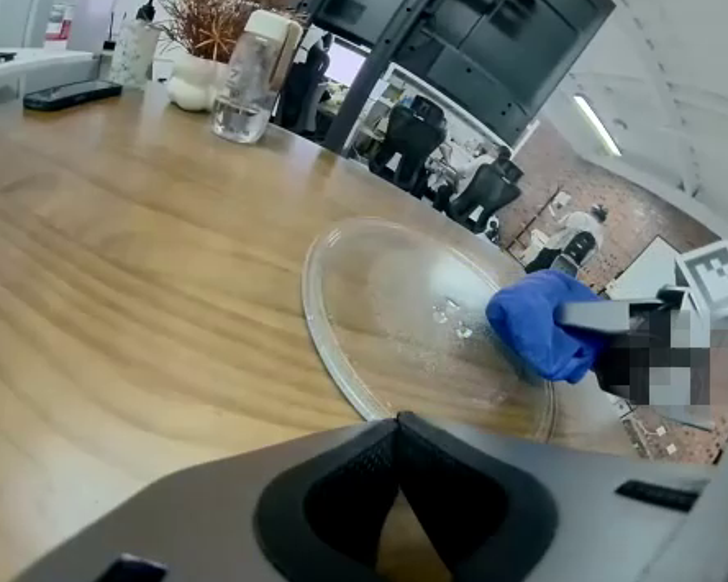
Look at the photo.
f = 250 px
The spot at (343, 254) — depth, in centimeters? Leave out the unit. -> 19.1
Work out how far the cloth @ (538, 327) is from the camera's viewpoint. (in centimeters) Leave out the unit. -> 18.0
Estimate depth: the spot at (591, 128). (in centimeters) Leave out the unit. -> 256.6
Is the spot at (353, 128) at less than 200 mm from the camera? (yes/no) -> No
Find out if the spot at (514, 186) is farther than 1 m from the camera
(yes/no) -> Yes
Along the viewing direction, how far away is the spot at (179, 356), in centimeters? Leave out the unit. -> 9.3
